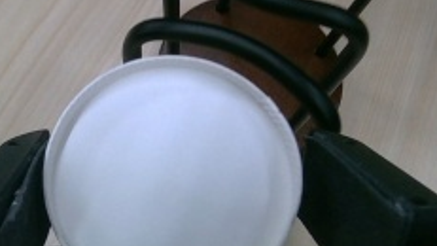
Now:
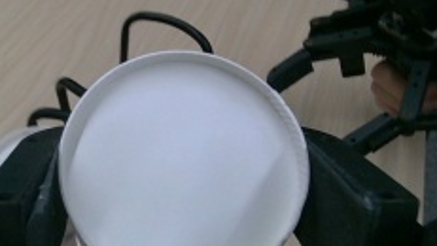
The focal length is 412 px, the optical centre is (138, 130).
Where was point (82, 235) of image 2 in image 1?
moved
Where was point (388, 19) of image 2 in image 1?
out of view
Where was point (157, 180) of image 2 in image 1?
moved
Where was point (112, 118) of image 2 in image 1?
moved
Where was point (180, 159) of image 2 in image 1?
moved
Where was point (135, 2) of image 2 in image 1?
out of view
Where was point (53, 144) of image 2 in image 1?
on the gripper
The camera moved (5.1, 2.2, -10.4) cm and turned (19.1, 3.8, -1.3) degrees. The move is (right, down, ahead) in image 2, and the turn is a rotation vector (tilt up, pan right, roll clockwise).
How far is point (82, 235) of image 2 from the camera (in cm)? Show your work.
Match in image 1: it moved, so can't triangulate
Depth by eye ≈ 8.1 cm
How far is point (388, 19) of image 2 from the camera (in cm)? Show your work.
Match in image 1: out of view, so can't triangulate
Depth by eye ≈ 29.0 cm
